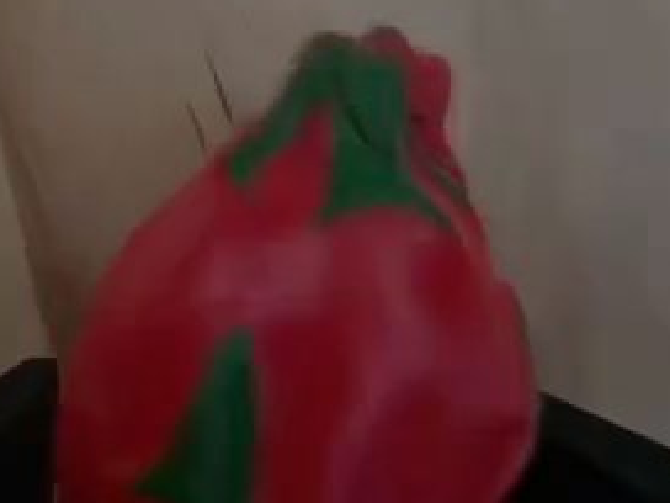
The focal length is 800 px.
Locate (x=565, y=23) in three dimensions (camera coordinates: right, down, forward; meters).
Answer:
(0.031, -0.031, 0.118)

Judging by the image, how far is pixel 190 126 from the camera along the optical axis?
0.372 feet

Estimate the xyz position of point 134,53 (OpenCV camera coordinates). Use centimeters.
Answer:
(-2.9, -2.9, 11.2)

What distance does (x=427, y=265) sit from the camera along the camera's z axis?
8.3cm

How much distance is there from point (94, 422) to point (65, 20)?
0.196ft

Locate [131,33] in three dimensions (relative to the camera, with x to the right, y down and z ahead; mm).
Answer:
(-29, -31, 111)

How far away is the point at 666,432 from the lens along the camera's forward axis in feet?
0.409

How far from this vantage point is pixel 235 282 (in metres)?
0.080

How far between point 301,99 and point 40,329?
0.175 feet

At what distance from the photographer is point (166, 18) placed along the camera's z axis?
112 mm

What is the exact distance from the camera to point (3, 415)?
7.9 centimetres

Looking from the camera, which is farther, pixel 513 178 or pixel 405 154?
pixel 513 178

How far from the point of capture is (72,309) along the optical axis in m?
0.113

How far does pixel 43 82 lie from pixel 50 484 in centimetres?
5.7

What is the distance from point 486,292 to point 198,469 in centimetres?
3.5

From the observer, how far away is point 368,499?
0.078m

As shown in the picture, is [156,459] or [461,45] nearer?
[156,459]

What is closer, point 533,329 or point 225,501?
point 225,501

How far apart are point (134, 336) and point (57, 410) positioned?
1.8 centimetres

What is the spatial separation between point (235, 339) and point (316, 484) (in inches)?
0.62

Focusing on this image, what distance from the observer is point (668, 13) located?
0.120 m
